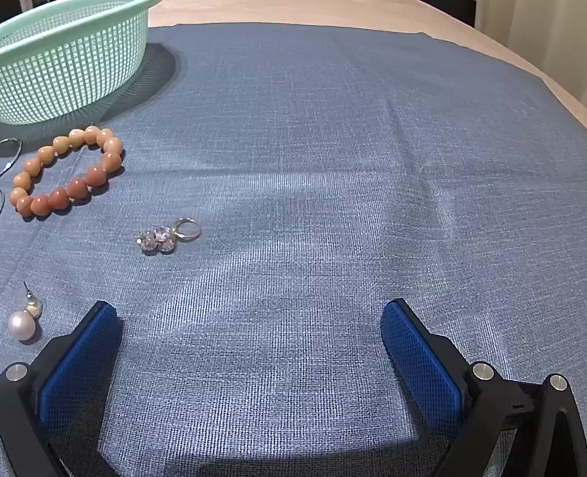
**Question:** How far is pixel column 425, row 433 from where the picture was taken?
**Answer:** 8.3 cm

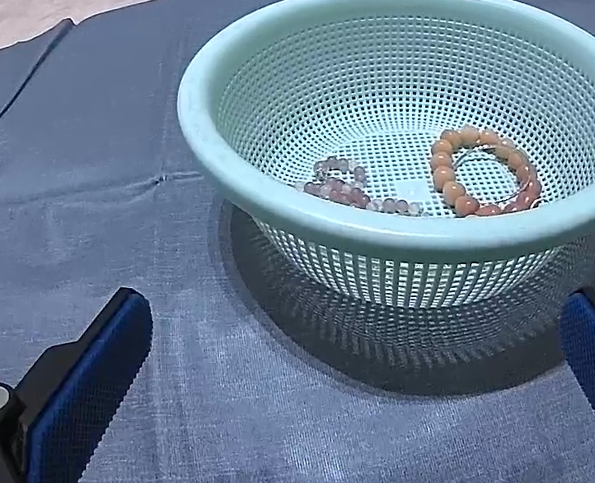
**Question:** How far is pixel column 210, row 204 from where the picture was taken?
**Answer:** 26.9 cm

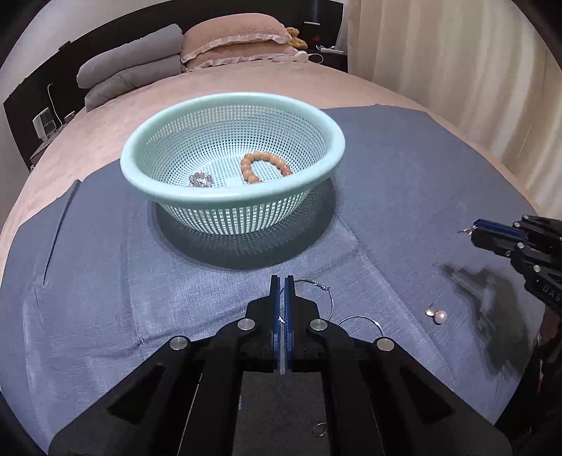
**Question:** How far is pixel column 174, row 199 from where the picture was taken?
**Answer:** 11.7 cm

